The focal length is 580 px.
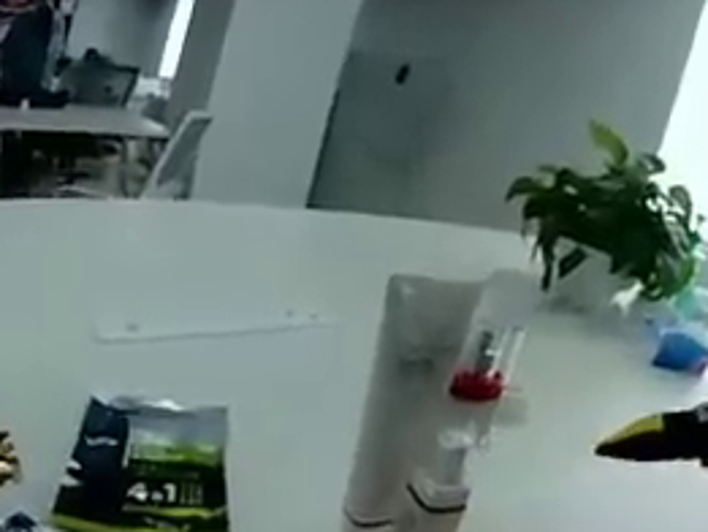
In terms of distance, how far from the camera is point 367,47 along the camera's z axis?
13.103ft

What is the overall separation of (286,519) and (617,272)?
0.849 meters

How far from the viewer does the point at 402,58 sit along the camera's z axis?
12.182 feet

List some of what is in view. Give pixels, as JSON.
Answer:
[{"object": "standing bottles", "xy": [429, 446]}]

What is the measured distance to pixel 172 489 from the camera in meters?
0.355

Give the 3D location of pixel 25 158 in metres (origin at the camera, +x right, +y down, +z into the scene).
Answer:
(-2.044, -0.734, 3.117)

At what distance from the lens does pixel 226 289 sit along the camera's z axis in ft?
2.432

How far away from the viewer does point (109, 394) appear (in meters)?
0.448

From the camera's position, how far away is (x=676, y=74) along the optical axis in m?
2.302

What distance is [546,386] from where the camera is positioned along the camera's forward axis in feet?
2.173

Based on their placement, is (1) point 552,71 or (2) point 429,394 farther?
(1) point 552,71

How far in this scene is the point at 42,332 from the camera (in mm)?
521

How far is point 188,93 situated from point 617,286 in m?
2.709

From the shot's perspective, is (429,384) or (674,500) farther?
(674,500)

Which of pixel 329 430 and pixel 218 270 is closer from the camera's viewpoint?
pixel 329 430

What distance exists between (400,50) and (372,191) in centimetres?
99.8

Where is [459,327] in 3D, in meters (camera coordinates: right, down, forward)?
(0.056, 0.032, 0.303)

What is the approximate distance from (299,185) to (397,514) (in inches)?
124.48
